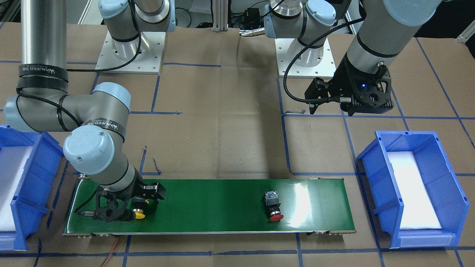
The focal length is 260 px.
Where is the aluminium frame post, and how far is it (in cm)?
(220, 7), 109.0 cm
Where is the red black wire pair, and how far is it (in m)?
(118, 237), 0.733 m
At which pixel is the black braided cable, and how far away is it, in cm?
(300, 51), 106.4 cm
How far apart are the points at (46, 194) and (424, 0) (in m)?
0.991
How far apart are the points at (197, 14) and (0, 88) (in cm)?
167.9
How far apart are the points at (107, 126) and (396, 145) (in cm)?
85.6
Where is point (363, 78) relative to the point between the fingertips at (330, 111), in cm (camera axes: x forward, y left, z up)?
-15.8, -0.2, 4.4
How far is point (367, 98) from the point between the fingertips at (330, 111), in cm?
18.2
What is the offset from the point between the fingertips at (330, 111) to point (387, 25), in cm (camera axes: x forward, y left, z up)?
-24.6, 0.5, 10.0
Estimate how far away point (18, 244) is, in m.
0.668
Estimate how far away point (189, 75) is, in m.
1.056
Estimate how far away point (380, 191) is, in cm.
79.1
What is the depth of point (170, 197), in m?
0.742
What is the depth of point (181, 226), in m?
0.700
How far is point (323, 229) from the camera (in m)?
0.715
